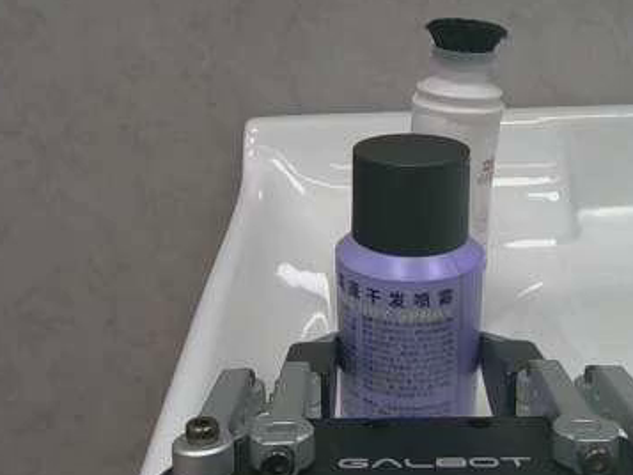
* **camera-to-pixel (304, 171) distance:** 45.4 centimeters
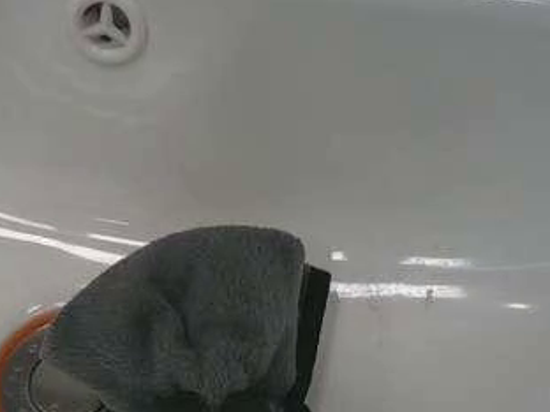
* **camera-to-pixel (226, 305) distance:** 20.4 centimeters
